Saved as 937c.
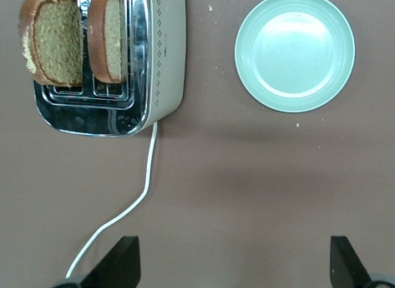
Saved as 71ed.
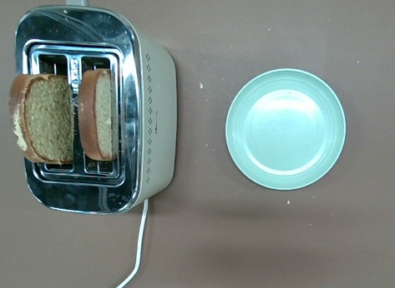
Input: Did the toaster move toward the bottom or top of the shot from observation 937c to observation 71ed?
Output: bottom
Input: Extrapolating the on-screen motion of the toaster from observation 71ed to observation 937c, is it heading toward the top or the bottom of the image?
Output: the top
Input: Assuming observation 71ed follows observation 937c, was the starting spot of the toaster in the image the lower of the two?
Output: no
